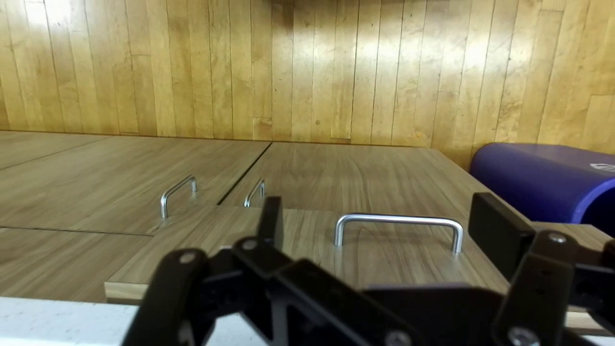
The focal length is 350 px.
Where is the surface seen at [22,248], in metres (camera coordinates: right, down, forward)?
(-0.303, 0.083, 0.369)

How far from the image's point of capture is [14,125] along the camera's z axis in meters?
1.076

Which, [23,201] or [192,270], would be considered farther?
[23,201]

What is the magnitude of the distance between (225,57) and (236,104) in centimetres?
13.2

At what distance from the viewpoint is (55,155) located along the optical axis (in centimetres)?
74.8

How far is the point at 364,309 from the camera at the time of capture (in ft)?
0.249

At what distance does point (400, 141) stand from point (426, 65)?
8.54 inches

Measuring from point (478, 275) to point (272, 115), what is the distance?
807 millimetres

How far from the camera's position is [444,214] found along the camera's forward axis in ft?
1.624

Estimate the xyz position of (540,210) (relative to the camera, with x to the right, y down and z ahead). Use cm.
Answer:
(40.3, 7.2, 61.4)

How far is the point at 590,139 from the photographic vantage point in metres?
0.978

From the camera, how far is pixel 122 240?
39.2 cm

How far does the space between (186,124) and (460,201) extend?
0.797 metres

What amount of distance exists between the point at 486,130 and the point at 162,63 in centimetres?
94.0

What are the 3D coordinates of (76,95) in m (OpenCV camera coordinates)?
(-0.695, -0.218, 1.040)

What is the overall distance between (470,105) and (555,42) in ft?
0.848

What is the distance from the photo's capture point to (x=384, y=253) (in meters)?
0.313

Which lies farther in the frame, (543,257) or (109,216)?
(109,216)

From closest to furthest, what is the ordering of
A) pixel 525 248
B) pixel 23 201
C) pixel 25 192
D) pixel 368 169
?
1. pixel 525 248
2. pixel 23 201
3. pixel 25 192
4. pixel 368 169

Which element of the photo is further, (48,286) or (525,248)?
(48,286)

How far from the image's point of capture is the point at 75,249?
0.370m

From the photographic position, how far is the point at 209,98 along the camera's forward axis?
101.6 centimetres

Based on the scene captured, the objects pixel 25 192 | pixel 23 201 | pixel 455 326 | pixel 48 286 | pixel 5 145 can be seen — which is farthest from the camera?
pixel 5 145
